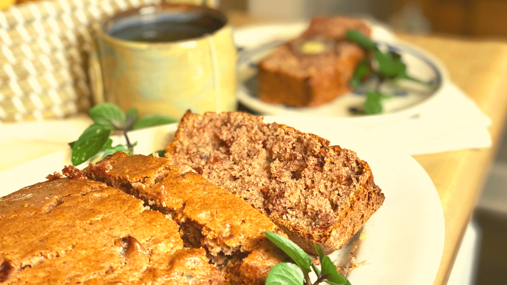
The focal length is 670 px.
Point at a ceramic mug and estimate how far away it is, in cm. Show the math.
Pixel: (166, 61)
Endpoints: (91, 58), (235, 63)
Size in the image = sqrt((235 - 91)**2 + (63 - 58)**2) = 144 px
Actual size ~ 9.5 cm
Depth = focal length * actual size / size in the image = 670 * 9.5 / 144 = 44.2 cm
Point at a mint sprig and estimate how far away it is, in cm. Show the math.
Pixel: (109, 125)
Endpoints: (72, 148), (171, 118)
Size in the image = sqrt((171 - 72)**2 + (148 - 118)**2) = 103 px
Actual size ~ 6.3 cm
Depth = focal length * actual size / size in the image = 670 * 6.3 / 103 = 41.0 cm
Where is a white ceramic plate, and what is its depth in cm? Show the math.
Pixel: (342, 103)
Endpoints: (239, 64), (441, 88)
Size in the image = sqrt((441 - 239)**2 + (88 - 64)**2) = 203 px
Actual size ~ 16.5 cm
Depth = focal length * actual size / size in the image = 670 * 16.5 / 203 = 54.5 cm
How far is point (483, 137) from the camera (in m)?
0.466
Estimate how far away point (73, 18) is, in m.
0.463
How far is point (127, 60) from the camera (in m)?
0.430
